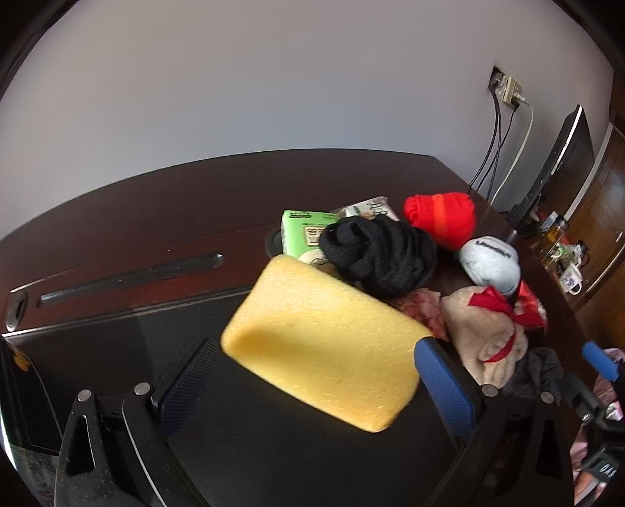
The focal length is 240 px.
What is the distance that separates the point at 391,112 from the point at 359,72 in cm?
10.6

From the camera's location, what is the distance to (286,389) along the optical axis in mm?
112

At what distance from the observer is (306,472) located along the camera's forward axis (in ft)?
0.336

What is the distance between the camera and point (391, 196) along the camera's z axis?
0.303 m

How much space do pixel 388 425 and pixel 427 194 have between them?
332 millimetres

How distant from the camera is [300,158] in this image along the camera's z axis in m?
0.345

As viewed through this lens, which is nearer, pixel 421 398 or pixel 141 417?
pixel 141 417

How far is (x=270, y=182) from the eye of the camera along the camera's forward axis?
0.286 m

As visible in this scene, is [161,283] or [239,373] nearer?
[239,373]

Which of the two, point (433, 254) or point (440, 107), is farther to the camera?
point (440, 107)

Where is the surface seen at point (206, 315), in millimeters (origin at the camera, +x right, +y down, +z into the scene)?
(-80, 34, 161)

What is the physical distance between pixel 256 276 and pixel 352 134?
1.090 feet

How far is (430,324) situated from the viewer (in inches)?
6.31

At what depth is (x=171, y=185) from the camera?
0.266m

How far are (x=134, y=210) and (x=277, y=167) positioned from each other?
20.7 centimetres

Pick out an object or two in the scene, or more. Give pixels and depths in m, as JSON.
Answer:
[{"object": "black sock ball", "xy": [379, 257], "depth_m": 0.145}, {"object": "green packet", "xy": [302, 234], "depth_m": 0.185}, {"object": "yellow sponge", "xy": [328, 343], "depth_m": 0.120}, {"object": "red sock ball", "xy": [441, 218], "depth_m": 0.211}, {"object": "white sock ball", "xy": [490, 265], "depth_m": 0.194}]

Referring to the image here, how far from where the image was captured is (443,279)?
0.708 ft

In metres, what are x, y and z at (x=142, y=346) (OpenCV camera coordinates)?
(-0.126, 0.057, 0.135)
